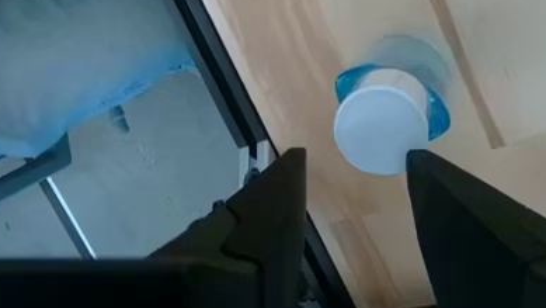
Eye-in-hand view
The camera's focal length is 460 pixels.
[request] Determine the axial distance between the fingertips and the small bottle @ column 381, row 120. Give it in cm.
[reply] 1.4 cm
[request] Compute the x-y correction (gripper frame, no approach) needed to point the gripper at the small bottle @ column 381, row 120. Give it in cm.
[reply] 0.7 cm to the right, then 0.6 cm up
